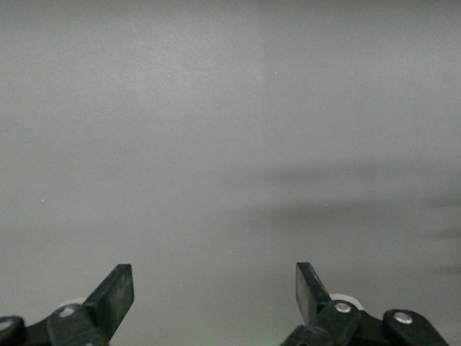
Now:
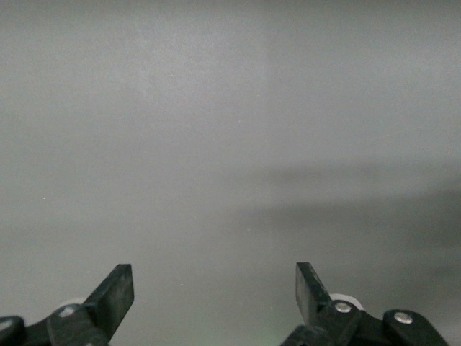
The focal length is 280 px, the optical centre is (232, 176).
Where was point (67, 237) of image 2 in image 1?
[66, 238]
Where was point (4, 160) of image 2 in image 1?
[2, 162]
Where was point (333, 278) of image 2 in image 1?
[331, 278]
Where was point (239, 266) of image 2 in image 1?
[238, 266]
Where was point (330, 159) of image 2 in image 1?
[327, 159]
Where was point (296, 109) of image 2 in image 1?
[293, 109]
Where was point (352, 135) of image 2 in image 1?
[349, 135]
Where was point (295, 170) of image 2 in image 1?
[293, 170]
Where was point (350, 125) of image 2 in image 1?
[347, 125]
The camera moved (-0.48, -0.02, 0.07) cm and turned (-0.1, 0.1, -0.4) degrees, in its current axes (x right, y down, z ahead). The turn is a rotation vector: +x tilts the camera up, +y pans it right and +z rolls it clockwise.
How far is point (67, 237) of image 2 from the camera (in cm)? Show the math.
In image 1: (66, 238)
Lens distortion: small
Corrected for the turn = (66, 238) rotated by (0.1, -0.1, 0.4) degrees = (65, 236)
Parallax in x = 65 - 67 = -2 px, too small to triangulate
Depth by eye ≈ 55.4 cm
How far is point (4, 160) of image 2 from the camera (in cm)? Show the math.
In image 1: (2, 162)
Lens distortion: small
Corrected for the turn = (2, 162) rotated by (0.1, -0.1, 0.4) degrees = (1, 160)
Parallax in x = 1 - 4 = -3 px, too small to triangulate
Depth by eye ≈ 51.9 cm
